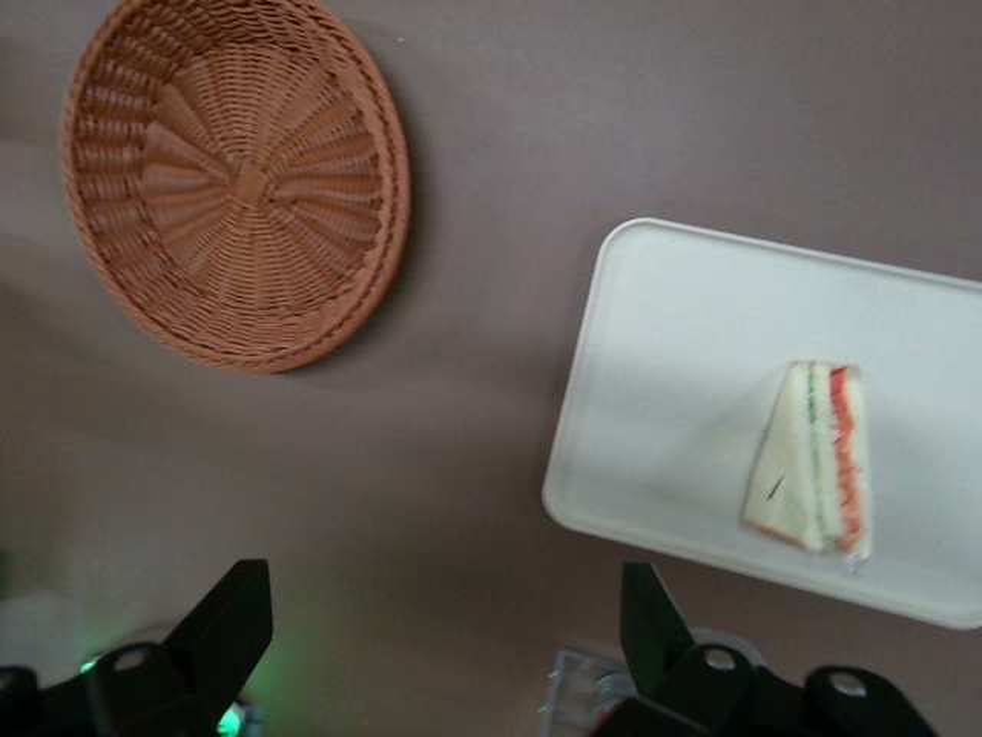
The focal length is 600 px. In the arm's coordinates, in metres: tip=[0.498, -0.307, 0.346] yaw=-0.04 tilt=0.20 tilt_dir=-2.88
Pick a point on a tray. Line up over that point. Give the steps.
Tray: pixel (675, 386)
Going straight down, the gripper lands at: (555, 348)
Gap right in the picture ≈ 0.098 m
Gap up in the picture ≈ -0.029 m
Picture right, in the arm's axes = (cos(yaw), sin(yaw)) = (cos(-0.04), sin(-0.04)) = (0.999, -0.040)
Picture up, in the arm's axes = (-sin(yaw), cos(yaw)) = (0.040, 0.999)
Move = gap right × picture right + gap up × picture up = 0.098 × (0.999, -0.040) + (-0.029) × (0.040, 0.999) = (0.097, -0.033) m
New position = tip + move = (0.498, -0.307) + (0.097, -0.033) = (0.595, -0.340) m
Distance to move = √(0.097² + (-0.033)²) = 0.102 m
Lined up to begin with (within 0.02 m)? 0.102 ≥ 0.02, so no
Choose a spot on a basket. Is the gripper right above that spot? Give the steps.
Basket: pixel (233, 180)
Going straight down, the gripper lands at: (555, 348)
Gap right in the picture ≈ -0.268 m
Gap up in the picture ≈ 0.138 m
Picture right, in the arm's axes = (cos(yaw), sin(yaw)) = (cos(-0.04), sin(-0.04)) = (0.999, -0.040)
Picture up, in the arm's axes = (-sin(yaw), cos(yaw)) = (0.040, 0.999)
Move = gap right × picture right + gap up × picture up = -0.268 × (0.999, -0.040) + 0.138 × (0.040, 0.999) = (-0.262, 0.149) m
New position = tip + move = (0.498, -0.307) + (-0.262, 0.149) = (0.236, -0.158) m
Distance to move = √((-0.262)² + 0.149²) = 0.301 m
Lined up (within 0.02 m)? 0.301 ≥ 0.02, so no
